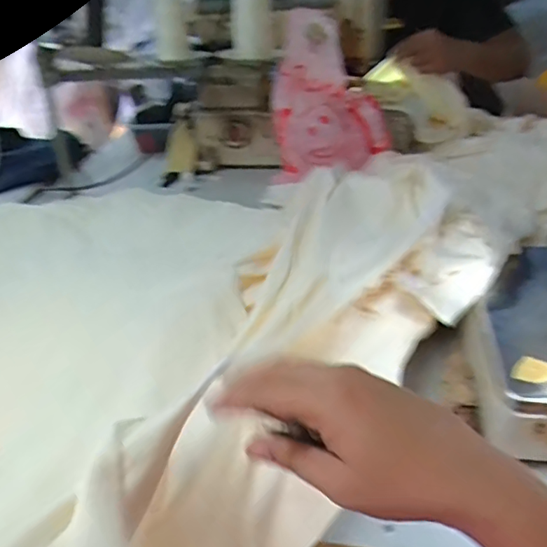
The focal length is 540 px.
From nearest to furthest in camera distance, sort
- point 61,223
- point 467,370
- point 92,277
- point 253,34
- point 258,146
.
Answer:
point 467,370, point 92,277, point 61,223, point 253,34, point 258,146

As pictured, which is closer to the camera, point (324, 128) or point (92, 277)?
point (92, 277)

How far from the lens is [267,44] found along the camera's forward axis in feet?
3.039

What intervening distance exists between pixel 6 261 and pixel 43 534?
50.1cm

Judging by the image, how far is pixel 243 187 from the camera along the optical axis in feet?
3.388

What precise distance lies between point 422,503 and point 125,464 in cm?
15.4

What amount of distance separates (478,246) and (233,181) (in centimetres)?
61.6

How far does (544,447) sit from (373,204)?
0.308 m

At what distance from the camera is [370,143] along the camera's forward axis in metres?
0.938

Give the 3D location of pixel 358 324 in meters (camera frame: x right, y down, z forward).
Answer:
(0.088, 0.053, 0.557)

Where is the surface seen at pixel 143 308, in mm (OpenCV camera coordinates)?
(-131, 35, 543)

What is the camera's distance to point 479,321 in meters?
0.510

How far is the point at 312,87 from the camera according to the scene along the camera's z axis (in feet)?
3.122

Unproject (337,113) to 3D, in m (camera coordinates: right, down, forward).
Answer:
(0.112, -0.279, 0.939)

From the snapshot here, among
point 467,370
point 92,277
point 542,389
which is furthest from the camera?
point 92,277

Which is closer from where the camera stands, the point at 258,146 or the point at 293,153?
the point at 293,153

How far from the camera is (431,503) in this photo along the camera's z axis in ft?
0.880

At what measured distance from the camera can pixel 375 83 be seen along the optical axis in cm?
110.1

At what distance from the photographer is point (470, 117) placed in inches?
44.73

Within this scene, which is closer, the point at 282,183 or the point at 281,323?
the point at 281,323

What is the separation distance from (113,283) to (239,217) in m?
0.236

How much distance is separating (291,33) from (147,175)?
395mm

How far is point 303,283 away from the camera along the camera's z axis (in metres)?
0.535
